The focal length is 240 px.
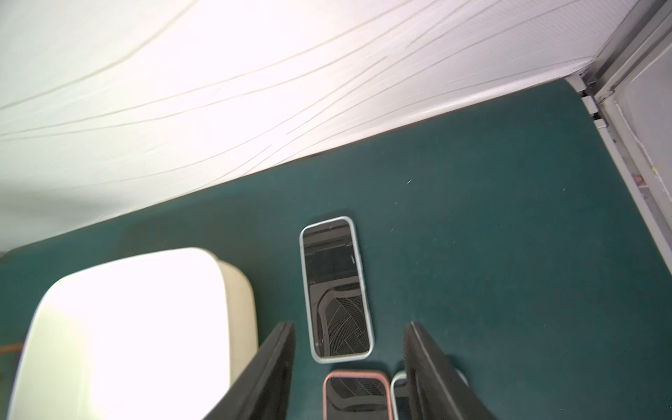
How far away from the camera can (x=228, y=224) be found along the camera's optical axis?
1.245ft

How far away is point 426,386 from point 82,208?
65.0 centimetres

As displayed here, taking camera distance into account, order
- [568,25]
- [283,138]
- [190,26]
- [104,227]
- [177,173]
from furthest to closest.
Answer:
1. [104,227]
2. [177,173]
3. [283,138]
4. [568,25]
5. [190,26]

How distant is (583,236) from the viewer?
0.24 m

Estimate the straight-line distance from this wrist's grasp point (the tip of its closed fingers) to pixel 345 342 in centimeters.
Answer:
20.2

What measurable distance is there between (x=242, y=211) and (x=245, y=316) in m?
0.16

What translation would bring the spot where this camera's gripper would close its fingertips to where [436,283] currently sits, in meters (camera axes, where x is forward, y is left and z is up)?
(0.167, -0.104, -0.030)

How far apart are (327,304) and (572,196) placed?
0.29 m

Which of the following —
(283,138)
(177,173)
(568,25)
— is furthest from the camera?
(177,173)

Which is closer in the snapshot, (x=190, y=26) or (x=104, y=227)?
(x=190, y=26)

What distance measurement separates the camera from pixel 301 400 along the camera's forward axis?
0.27m

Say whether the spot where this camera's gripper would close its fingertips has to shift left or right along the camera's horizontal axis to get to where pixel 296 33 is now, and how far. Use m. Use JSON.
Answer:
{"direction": "left", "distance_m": 0.041}

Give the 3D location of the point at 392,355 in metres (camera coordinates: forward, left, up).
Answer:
(0.256, -0.054, -0.152)

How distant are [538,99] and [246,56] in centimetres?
32.8

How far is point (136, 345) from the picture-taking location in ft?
1.21

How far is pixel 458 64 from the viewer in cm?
24.8

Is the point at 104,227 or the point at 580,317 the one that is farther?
the point at 104,227

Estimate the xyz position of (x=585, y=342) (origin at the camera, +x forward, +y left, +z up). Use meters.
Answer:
(0.215, -0.221, -0.118)

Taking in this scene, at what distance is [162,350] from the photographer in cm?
35.1

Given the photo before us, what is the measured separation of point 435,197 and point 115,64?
348 millimetres

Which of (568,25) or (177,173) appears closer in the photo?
(568,25)

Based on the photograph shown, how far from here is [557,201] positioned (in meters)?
0.25

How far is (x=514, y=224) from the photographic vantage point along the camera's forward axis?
0.26 metres

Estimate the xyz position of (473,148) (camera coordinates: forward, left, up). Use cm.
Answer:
(29.3, -16.3, 6.5)

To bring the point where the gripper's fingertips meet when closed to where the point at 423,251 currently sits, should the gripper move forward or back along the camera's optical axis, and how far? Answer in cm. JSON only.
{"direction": "forward", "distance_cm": 18.1}

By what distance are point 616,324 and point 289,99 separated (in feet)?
1.26

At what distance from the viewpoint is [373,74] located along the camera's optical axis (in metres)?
0.25
